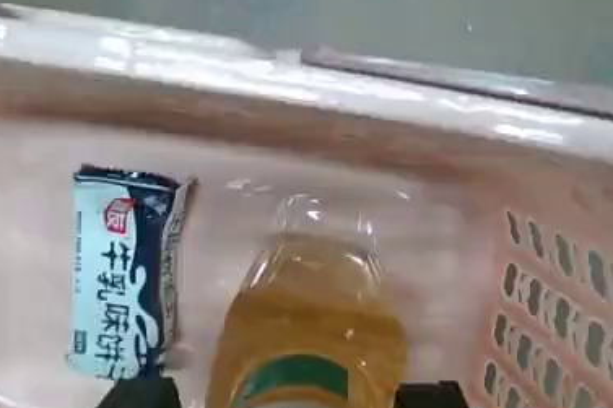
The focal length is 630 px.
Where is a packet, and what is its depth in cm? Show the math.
Position in the image: (121, 298)
Edges: (109, 379), (133, 171)
Apparent size = sqrt((133 - 109)^2 + (379 - 171)^2) = 209 px
Real size ≈ 8.9 cm
Distance = focal length * real size / apparent size = 630 * 8.9 / 209 = 26.8 cm
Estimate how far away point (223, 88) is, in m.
0.11
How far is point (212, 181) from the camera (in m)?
0.28
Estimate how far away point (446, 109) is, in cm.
11.0
